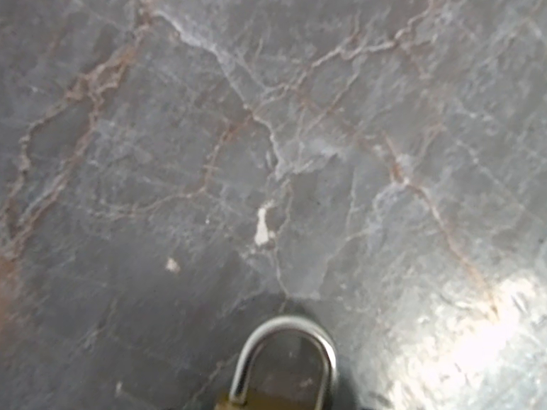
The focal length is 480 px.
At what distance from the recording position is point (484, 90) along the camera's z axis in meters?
0.10

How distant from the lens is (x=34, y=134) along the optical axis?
0.09m

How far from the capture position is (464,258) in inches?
3.92

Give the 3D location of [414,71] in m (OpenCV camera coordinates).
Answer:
(0.029, -0.025, 0.095)

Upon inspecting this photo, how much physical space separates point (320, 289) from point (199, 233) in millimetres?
27

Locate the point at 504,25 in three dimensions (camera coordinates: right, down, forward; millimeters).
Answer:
(47, -34, 95)

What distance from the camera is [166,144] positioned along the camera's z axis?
0.09 metres

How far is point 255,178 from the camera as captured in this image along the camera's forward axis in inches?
3.77

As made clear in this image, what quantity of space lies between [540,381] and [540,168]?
0.04 meters

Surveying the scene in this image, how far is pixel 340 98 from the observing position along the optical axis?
9.5cm

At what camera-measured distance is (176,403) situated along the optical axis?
10.0 cm

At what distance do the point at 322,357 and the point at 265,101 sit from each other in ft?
0.17

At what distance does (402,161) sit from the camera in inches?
3.81

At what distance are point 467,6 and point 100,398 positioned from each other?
0.10 meters

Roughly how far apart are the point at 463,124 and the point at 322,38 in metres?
0.03

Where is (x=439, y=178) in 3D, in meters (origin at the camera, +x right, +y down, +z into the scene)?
(0.034, -0.005, 0.097)

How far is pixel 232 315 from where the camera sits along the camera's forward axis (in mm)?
99

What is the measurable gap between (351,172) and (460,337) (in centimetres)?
4.0
